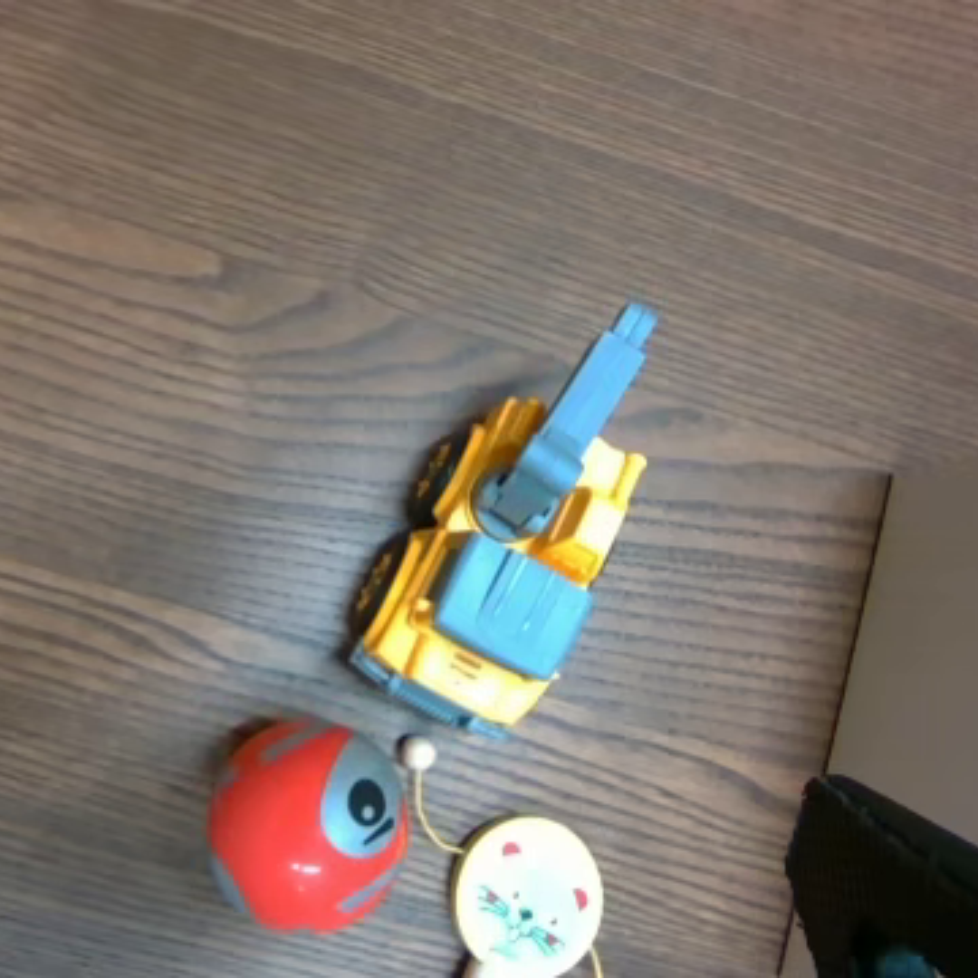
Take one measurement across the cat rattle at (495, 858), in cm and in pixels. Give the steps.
Physical size ≈ 4.2 cm
Edges: (454, 872), (573, 835)
Size in pixels = √((573 − 454)² + (872 − 835)²) = 125 px
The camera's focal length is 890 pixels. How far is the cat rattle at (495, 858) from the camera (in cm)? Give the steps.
Distance = focal length × physical size / size in pixels = 890 × 4.2 / 125 = 29.9 cm
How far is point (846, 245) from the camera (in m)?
0.354
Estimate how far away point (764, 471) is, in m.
0.332
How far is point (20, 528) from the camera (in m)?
0.286
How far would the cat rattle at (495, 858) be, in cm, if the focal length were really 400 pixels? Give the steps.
Distance = focal length × physical size / size in pixels = 400 × 4.2 / 125 = 13.4 cm
